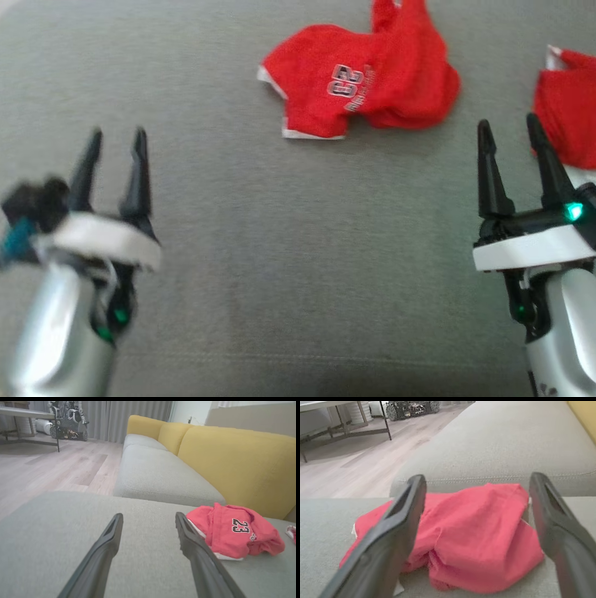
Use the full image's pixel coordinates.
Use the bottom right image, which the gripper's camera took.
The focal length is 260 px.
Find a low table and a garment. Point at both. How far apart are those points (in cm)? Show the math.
Low table: pixel (332, 404), depth ≈ 202.6 cm
Garment: pixel (474, 535), depth ≈ 24.8 cm
Difference across the image ≈ 123.3 cm
Depth difference = 202.6 − 24.8 = 177.8 cm
Straight-line distance = √(difference across the image² + depth difference²) = √(123.3² + 177.8²) = 216.4 cm
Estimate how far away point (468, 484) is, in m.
0.614
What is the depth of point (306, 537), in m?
0.397
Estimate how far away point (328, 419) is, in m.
2.752
